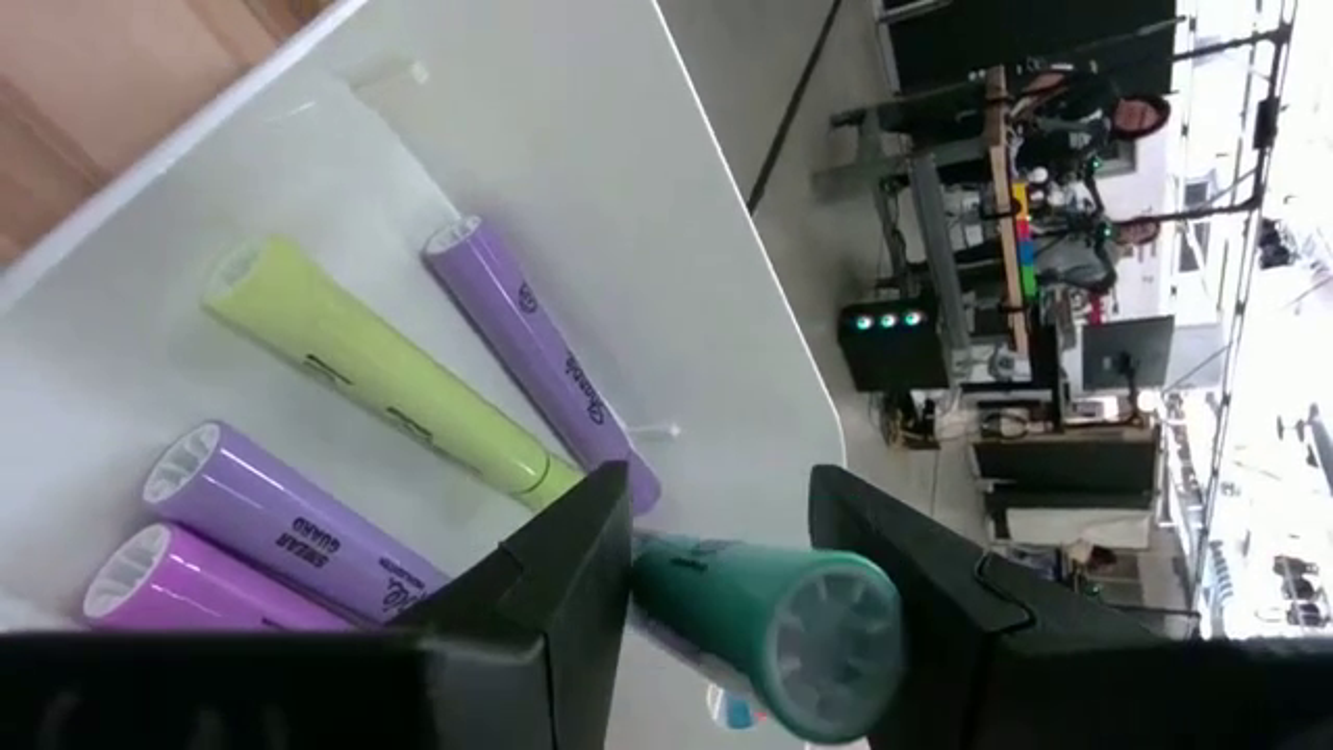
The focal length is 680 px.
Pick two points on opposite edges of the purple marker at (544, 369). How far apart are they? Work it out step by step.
Real span ≈ 1.7 cm
Opposite edges: (522, 387), (569, 351)
Span in pixels = √((569 - 522)² + (387 - 351)²) = 59 px
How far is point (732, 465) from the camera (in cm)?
24.1
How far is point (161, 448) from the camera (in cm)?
12.3
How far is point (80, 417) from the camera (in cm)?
11.2
